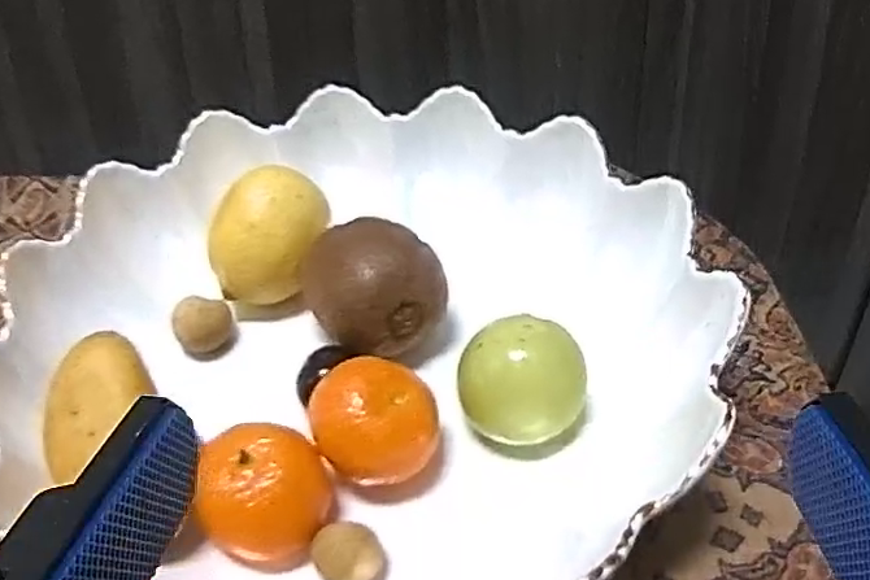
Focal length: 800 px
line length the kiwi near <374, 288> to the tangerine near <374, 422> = 59mm
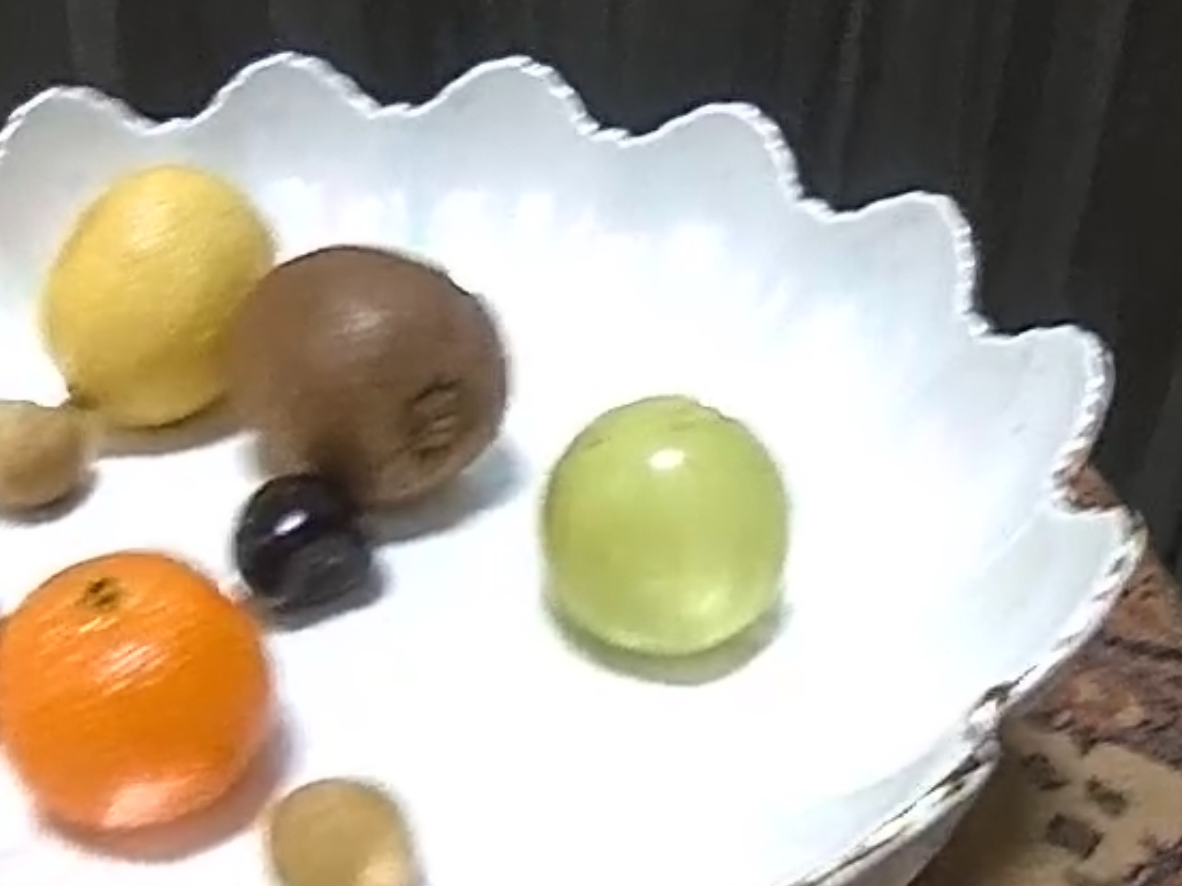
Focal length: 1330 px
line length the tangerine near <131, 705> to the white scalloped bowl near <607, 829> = 81mm
